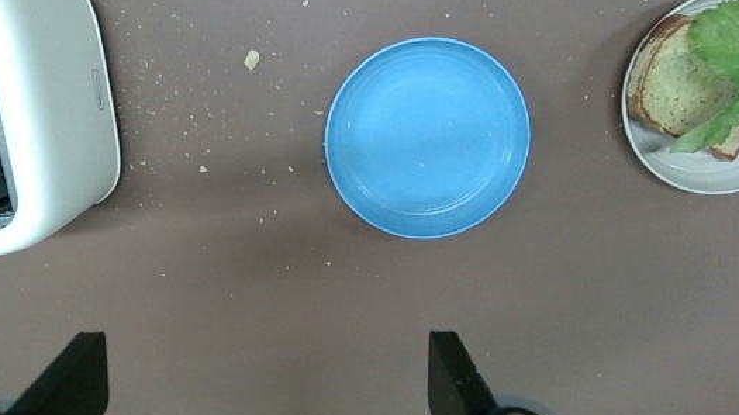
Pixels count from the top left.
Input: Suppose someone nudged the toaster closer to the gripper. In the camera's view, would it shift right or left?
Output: Right.
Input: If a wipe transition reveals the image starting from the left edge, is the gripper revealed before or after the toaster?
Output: After.
